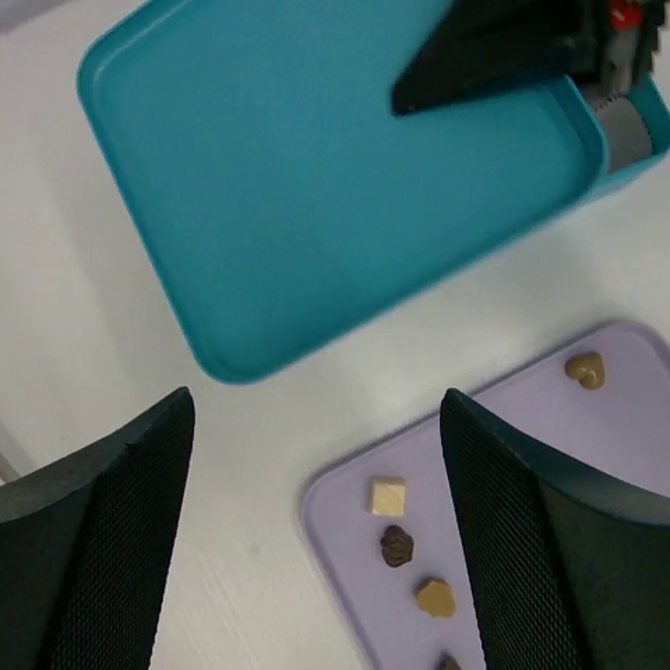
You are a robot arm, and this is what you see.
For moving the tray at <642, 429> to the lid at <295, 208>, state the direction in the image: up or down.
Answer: up
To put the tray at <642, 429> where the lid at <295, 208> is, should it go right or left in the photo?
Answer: left
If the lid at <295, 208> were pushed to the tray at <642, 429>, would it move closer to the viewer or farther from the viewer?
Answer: farther
